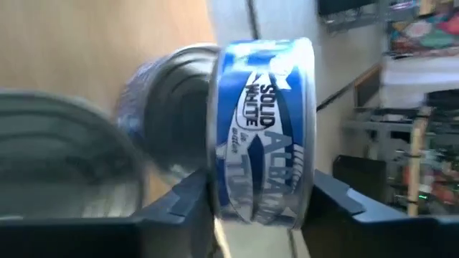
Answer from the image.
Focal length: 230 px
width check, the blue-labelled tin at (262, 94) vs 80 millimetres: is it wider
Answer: No
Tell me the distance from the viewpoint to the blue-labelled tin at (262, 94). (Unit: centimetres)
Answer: 7.5 centimetres
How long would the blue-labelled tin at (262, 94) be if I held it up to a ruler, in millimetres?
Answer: 67 millimetres
